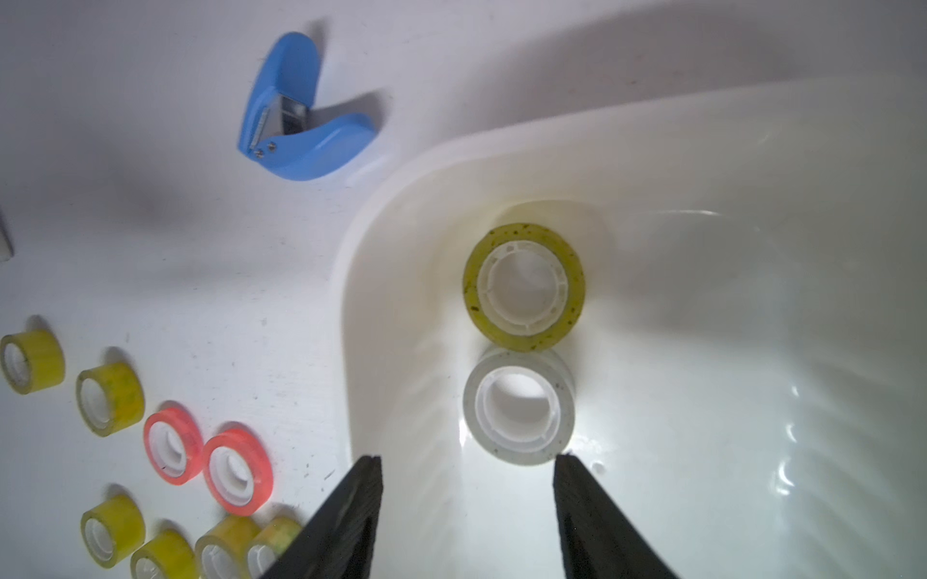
whats the distance gripper tips -> the white plastic tub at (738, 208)
(A) 0.126 metres
(B) 0.076 metres
=> (A)
I need to know whether the small yellow tape roll at (111, 523) is less than 0.2 metres from the hand's fingertips.
(A) No
(B) Yes
=> (A)
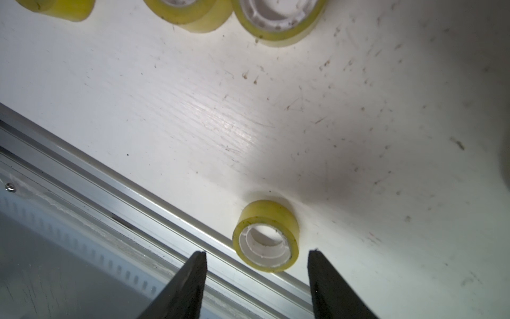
whats the distance gripper tips -> the small yellow tape roll at (270, 255)
(A) 0.021 metres
(B) 0.039 metres
=> (B)
